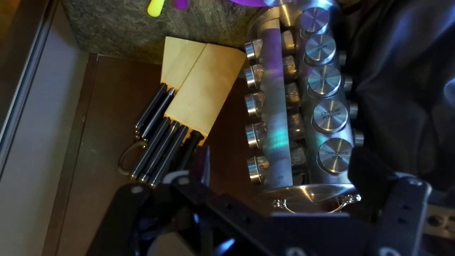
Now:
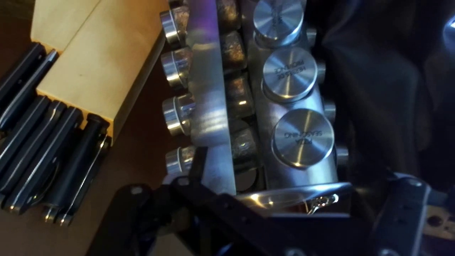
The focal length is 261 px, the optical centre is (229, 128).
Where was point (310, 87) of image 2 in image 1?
[343, 124]
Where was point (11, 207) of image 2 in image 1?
[151, 184]
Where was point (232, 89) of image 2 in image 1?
[291, 121]
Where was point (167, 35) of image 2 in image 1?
[248, 82]
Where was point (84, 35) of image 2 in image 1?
[191, 78]
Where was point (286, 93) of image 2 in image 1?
[327, 127]
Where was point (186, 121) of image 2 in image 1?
[260, 139]
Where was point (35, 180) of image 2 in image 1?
[164, 169]
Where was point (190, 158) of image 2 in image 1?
[262, 163]
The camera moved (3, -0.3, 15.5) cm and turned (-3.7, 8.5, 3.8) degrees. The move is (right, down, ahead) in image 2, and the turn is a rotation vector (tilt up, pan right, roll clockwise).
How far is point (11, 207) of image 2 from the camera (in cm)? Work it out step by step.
Match in image 1: (151, 184)
Lens distortion: small
With the camera's turn undone = (151, 184) rotated by (3.7, -8.5, -3.8) degrees = (111, 176)
Disparity in x = 111 − 11 = 100 px
Pixels from centre = 111 − 229 = -118 px
Depth = (focal length × move right − pixels from centre × move ahead) / disparity = (261 × 3 − (-118) × 15.5) / 100 = (783 − (-1829)) / 100 = 2612 / 100 = 26.1 cm
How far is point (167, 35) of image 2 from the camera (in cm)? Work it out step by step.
Match in image 1: (248, 82)
Lens distortion: small
With the camera's turn undone = (248, 82) rotated by (3.7, -8.5, -3.8) degrees = (206, 64)
Disparity in x = 206 − 167 = 39 px
Pixels from centre = 206 − 229 = -23 px
Depth = (focal length × move right − pixels from centre × move ahead) / disparity = (261 × 3 − (-23) × 15.5) / 39 = (783 − (-356.5)) / 39 = 1139.5 / 39 = 29.2 cm
